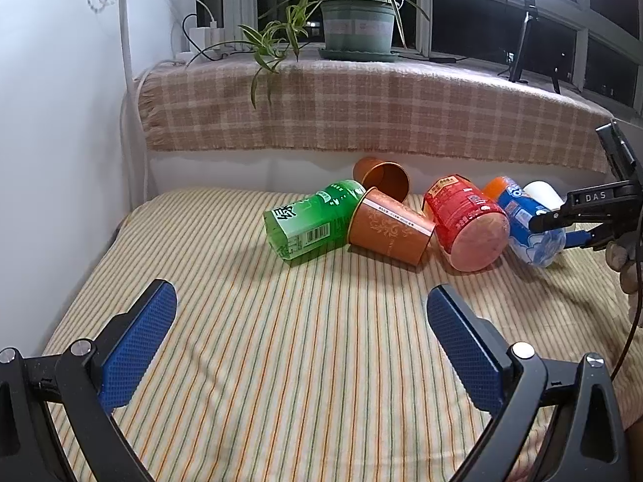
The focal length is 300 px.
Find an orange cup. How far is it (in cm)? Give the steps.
Pixel: (384, 226)
Edges: (381, 253), (400, 202)
Span in the image = √((400 − 381)² + (253 − 202)²) = 54 px
Real span ≈ 5.8 cm
Distance = focal length × real span ÷ span in the image = 300 × 5.8 ÷ 54 = 32.2 cm
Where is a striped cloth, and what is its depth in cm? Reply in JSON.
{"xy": [397, 108], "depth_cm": 41.2}
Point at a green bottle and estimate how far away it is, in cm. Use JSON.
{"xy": [315, 221], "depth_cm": 31.4}
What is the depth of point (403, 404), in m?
0.179
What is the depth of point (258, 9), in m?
0.997
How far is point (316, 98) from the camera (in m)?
0.418
